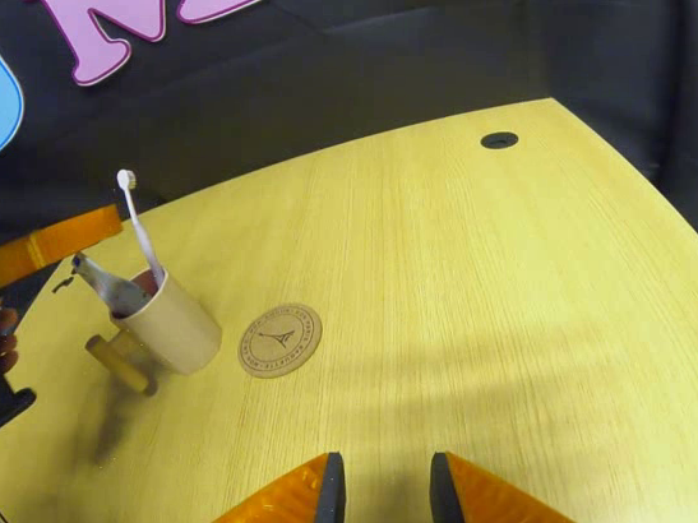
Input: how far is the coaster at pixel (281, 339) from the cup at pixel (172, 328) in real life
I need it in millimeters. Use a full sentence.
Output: The Euclidean distance from the cup at pixel (172, 328) to the coaster at pixel (281, 339) measures 109 mm.
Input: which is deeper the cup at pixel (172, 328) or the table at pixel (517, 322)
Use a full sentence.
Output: Of the cup at pixel (172, 328) and the table at pixel (517, 322), the camera is farther from the cup.
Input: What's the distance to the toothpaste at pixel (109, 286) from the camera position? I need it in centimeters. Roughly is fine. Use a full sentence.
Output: Seen from the camera, the toothpaste at pixel (109, 286) lies at a depth of 34 cm.
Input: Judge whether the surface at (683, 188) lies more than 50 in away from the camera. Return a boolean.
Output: False
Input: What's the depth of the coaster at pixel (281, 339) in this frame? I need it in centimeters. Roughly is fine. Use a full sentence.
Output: The camera is separated from the coaster at pixel (281, 339) by 39 cm.
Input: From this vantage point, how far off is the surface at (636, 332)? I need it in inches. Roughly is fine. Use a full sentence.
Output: Measured from the camera, the surface at (636, 332) is 10 in away.
